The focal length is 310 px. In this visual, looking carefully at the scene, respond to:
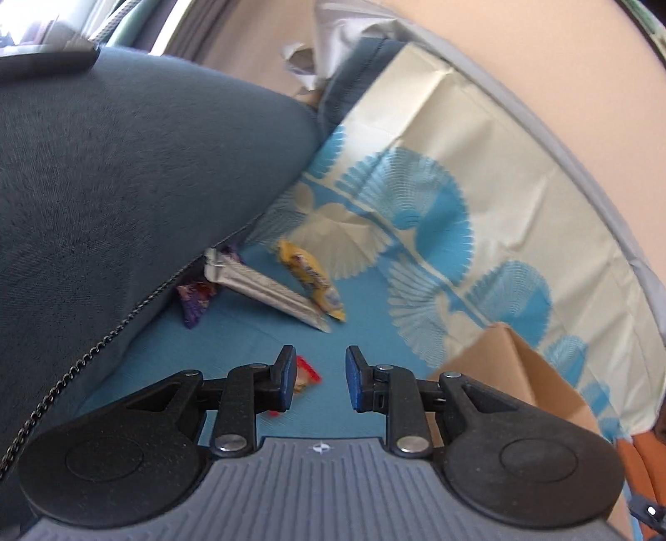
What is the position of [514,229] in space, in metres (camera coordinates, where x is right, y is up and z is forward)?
(0.363, 0.093, 0.505)

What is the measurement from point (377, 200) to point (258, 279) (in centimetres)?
22.9

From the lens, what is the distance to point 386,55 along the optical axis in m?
0.461

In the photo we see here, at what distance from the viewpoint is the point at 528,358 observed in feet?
1.061

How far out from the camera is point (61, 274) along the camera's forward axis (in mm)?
85

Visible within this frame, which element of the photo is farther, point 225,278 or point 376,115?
point 376,115

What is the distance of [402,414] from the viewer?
0.234ft

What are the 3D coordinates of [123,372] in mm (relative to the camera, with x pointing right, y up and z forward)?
(-137, -65, 174)

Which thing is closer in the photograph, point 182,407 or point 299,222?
point 182,407

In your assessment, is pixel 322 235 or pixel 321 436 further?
pixel 322 235

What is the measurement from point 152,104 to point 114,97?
27 millimetres

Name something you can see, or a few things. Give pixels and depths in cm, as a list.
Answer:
- red snack (305, 377): 25.6 cm

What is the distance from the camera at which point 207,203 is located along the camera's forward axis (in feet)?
0.631

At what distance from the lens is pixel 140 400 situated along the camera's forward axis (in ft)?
0.237

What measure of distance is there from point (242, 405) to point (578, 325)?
32.43 inches

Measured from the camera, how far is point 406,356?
39.3cm

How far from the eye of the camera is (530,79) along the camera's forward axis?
534mm

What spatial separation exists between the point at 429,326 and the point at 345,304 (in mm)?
166
